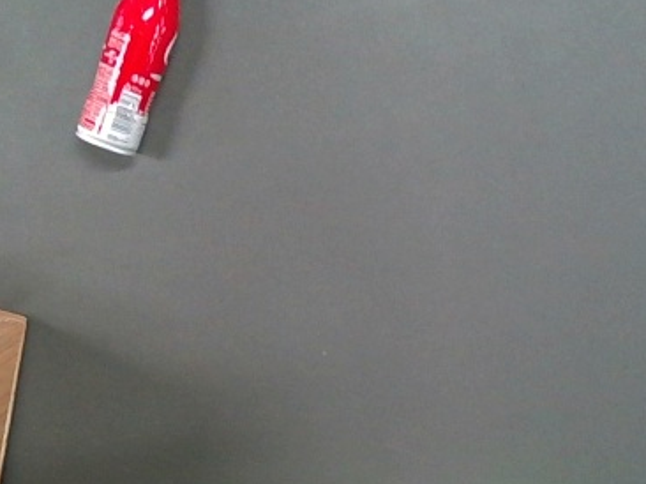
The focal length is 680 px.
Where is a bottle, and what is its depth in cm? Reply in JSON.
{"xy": [143, 22], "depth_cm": 54.7}
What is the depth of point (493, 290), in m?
0.644
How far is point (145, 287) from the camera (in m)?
0.638
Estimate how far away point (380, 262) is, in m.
0.636
